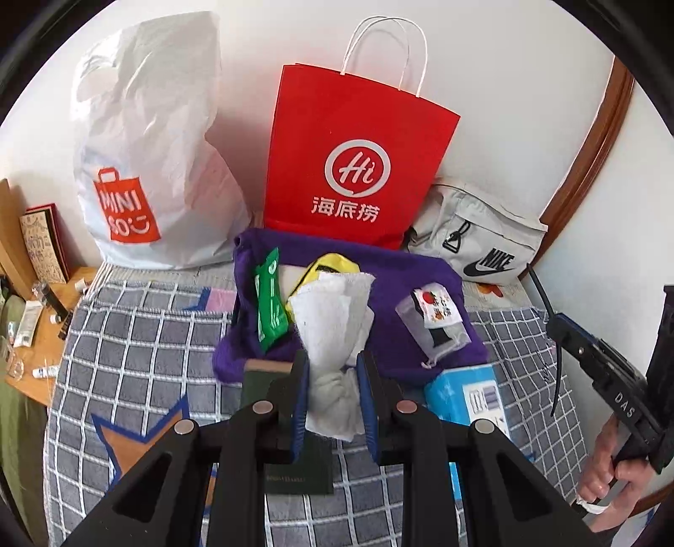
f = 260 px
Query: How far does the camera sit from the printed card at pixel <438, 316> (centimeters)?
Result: ~34.4 centimeters
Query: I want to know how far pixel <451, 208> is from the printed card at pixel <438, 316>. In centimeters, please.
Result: ~18.5 centimeters
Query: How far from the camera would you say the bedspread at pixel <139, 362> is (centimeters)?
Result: ~23.2 centimeters
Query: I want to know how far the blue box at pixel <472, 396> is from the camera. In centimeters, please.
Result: ~25.0 centimeters
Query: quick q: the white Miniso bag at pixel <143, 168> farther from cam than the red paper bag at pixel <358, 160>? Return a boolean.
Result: false
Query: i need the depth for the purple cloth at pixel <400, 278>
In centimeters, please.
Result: ~41.8 centimeters
